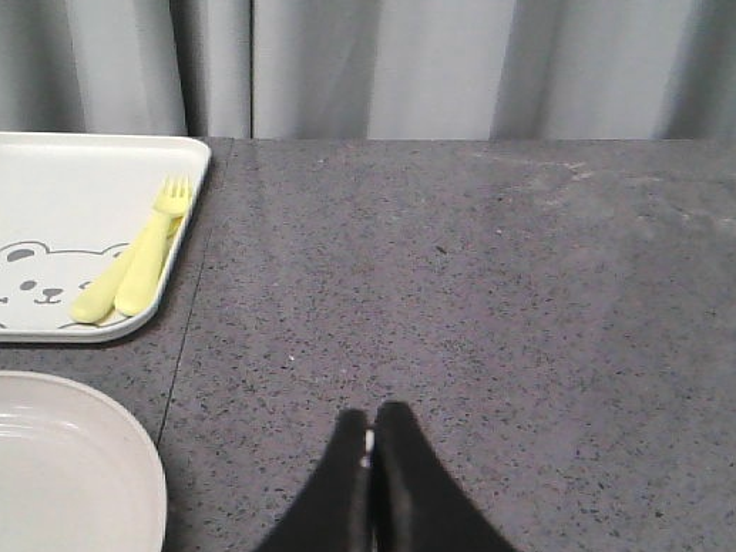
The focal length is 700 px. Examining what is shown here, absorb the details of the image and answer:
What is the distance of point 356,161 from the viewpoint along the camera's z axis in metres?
0.622

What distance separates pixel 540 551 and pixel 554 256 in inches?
9.62

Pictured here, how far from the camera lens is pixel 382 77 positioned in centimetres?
65.2

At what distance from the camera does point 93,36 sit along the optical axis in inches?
23.77

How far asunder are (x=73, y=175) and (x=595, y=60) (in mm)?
473

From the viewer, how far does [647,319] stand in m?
0.453

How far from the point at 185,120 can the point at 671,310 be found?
0.454 metres

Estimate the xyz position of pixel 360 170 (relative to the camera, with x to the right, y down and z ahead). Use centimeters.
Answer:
(-0.6, -9.2, 60.9)

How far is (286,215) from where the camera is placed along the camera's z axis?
1.775 feet

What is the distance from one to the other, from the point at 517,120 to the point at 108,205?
1.267 feet

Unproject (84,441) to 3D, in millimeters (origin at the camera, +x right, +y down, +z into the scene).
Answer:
(-136, 80, 341)

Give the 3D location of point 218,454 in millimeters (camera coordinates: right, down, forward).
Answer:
(-74, 89, 352)

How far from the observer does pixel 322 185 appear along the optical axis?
0.582 m

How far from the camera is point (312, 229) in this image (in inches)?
20.69

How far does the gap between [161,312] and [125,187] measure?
0.165 m

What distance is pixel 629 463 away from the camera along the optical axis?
0.356 m

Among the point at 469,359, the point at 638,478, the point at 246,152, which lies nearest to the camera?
the point at 638,478

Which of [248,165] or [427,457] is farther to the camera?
[248,165]

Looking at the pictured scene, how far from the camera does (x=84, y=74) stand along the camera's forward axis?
0.628 meters

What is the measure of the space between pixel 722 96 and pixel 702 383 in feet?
1.333

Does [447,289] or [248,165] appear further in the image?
[248,165]

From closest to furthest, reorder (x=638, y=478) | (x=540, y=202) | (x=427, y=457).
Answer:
(x=427, y=457), (x=638, y=478), (x=540, y=202)

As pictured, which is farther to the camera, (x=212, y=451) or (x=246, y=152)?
(x=246, y=152)
